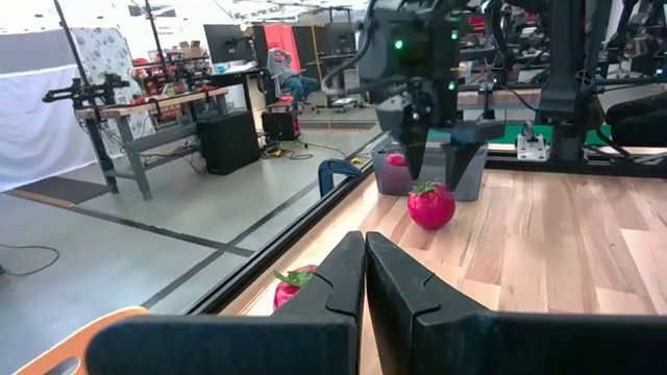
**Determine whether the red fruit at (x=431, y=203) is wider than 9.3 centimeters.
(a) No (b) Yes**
a

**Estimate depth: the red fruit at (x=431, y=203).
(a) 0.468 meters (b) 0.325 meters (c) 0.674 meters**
a

